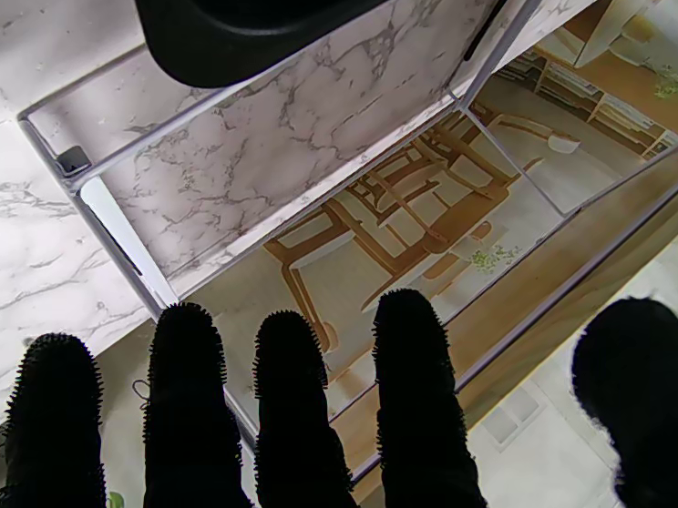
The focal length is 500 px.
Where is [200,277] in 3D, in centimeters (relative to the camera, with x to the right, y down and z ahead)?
(-13.2, 2.3, 46.9)

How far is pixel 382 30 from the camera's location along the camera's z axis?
0.317 metres

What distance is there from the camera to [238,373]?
69.3 centimetres

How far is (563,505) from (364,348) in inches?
12.76

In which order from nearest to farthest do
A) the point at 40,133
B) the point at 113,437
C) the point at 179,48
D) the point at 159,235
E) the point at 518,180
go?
the point at 179,48 → the point at 40,133 → the point at 159,235 → the point at 113,437 → the point at 518,180

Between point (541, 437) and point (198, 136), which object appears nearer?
point (198, 136)

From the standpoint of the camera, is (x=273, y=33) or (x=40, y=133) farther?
(x=40, y=133)

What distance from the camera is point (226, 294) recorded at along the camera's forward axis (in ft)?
2.457

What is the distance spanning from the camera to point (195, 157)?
0.933ft

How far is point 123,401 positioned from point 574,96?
0.943 metres

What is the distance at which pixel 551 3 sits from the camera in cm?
52.2

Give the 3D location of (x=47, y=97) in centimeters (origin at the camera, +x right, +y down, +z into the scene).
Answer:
(-10.5, -5.6, 17.7)

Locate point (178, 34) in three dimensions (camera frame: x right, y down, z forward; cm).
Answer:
(-3.6, -4.9, 11.1)

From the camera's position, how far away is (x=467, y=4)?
1.237 feet

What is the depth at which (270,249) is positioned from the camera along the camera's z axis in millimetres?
793

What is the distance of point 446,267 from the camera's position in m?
0.803

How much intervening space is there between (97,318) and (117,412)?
32.4cm

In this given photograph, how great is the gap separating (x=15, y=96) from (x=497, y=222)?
2.520 ft

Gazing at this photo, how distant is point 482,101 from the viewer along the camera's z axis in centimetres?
96.5

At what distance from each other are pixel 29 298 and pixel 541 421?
624 mm

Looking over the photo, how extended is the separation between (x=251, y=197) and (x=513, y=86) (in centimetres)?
76.3

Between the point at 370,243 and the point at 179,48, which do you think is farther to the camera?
the point at 370,243

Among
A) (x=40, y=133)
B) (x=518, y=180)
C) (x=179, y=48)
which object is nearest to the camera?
(x=179, y=48)
